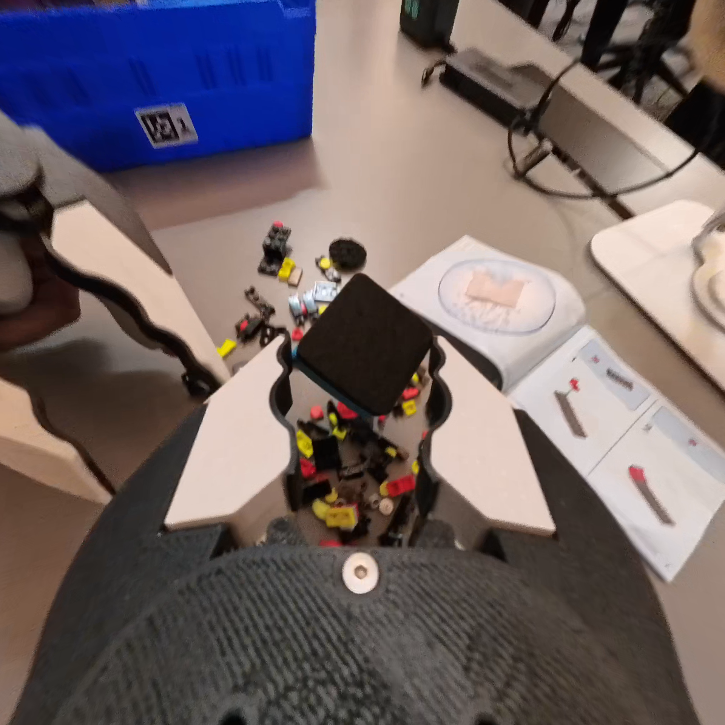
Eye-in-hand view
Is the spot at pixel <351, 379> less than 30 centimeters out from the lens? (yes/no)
yes

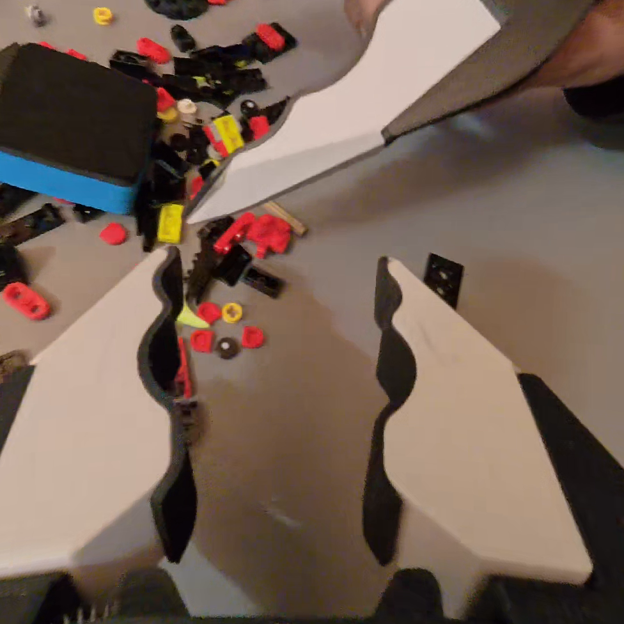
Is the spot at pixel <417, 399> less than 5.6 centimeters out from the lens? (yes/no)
no

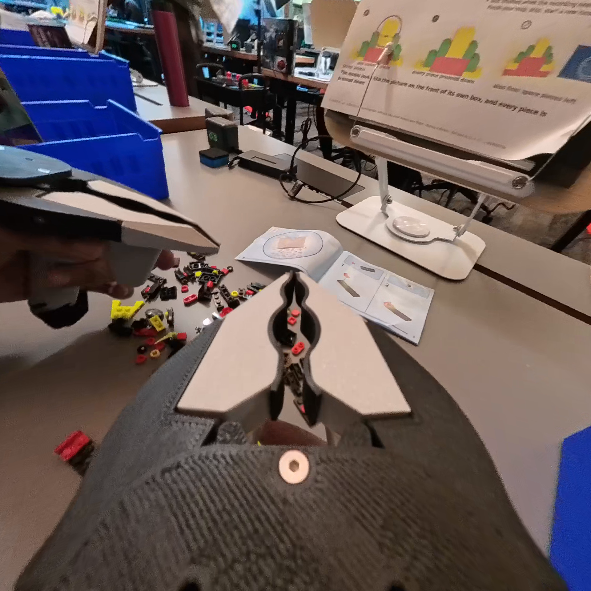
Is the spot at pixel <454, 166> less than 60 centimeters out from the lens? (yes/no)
yes

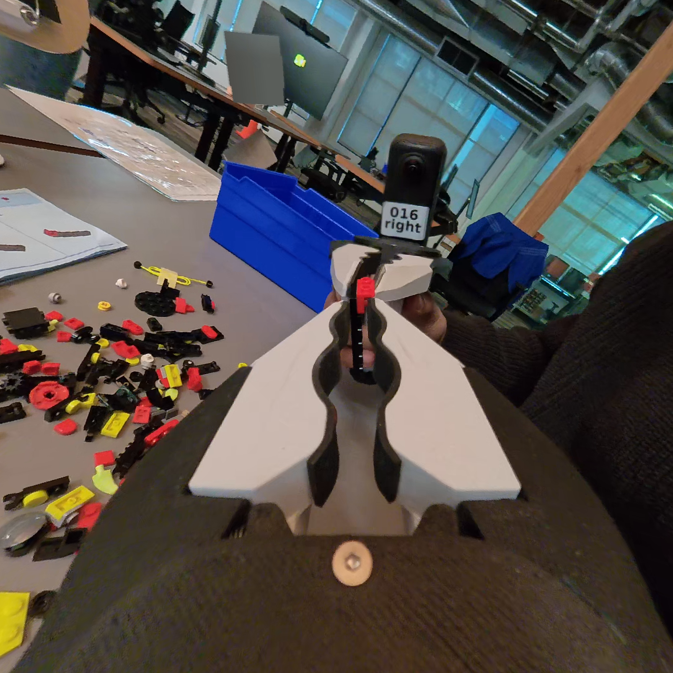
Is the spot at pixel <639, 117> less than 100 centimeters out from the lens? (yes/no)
no

